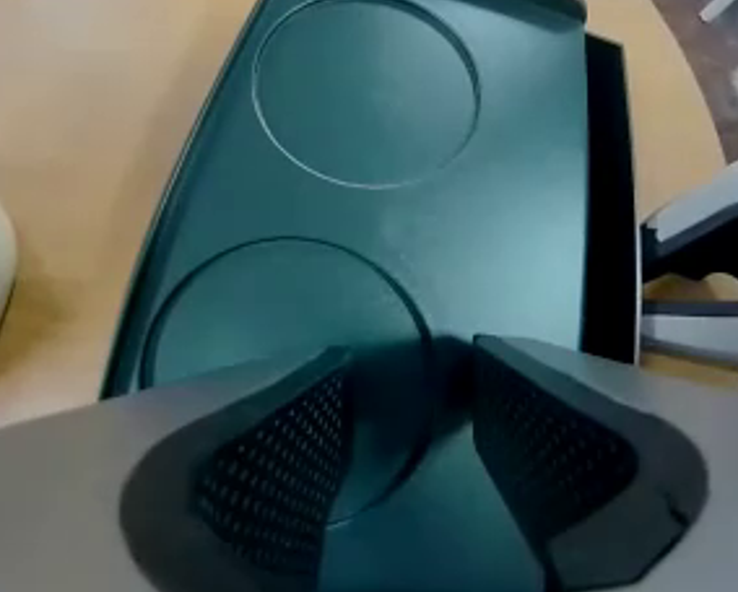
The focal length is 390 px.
(1) The spot at pixel (435, 68) — depth, in centimeters? Answer in JSON.
Solution: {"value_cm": 12}
(2) Range to the spot at pixel (302, 45), in centimeters? Answer in JSON.
Solution: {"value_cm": 12}
(3) How much further from the camera does the spot at pixel (440, 206) appear to be than the spot at pixel (261, 429), in centimeters? Answer in JSON.
Solution: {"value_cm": 4}
(4) What distance is the spot at pixel (139, 276) from the camera at, in centimeters? Answer in JSON.
Solution: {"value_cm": 12}
